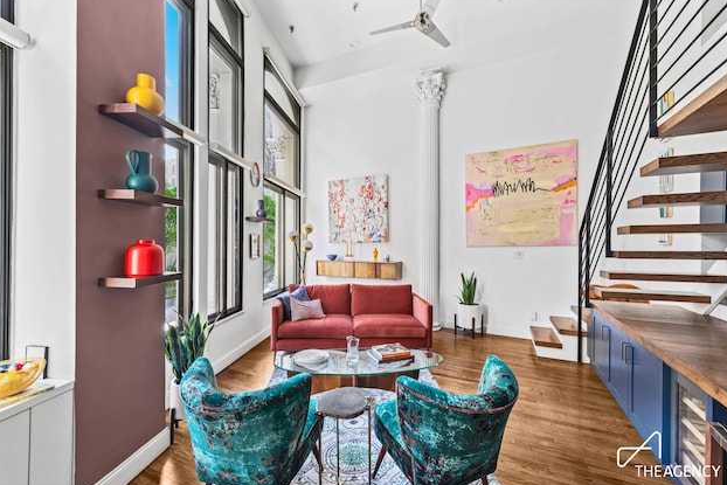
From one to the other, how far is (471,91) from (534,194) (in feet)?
5.99

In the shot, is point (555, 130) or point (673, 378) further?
point (555, 130)

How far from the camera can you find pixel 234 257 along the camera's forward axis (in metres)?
3.88

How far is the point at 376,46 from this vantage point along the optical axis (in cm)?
508

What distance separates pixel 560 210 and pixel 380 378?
134 inches

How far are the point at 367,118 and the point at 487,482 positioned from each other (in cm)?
532

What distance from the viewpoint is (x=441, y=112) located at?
5.24 m

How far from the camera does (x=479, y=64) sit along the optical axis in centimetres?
491

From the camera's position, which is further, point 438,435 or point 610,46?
point 610,46

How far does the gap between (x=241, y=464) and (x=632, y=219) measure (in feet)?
15.1

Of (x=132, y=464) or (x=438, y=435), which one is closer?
(x=438, y=435)

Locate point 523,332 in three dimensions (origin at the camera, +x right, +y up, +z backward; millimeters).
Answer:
(2252, -1270, -4683)

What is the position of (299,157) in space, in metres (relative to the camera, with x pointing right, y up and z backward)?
(-1.18, 1.59, -6.18)

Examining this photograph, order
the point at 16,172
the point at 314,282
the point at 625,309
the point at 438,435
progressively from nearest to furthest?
the point at 438,435, the point at 16,172, the point at 625,309, the point at 314,282

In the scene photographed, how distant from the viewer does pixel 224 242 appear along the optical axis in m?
3.74

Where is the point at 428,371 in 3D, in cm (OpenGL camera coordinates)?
(66, -131, -338)

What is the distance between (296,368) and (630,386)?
7.71 feet

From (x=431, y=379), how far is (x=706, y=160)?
252 cm

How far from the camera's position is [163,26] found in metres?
2.23

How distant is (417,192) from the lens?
5.43 meters

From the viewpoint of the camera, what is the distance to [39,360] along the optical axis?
152cm

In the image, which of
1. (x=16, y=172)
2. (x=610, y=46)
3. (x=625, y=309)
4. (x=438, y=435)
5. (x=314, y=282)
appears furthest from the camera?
(x=314, y=282)

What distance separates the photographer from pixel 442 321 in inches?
206
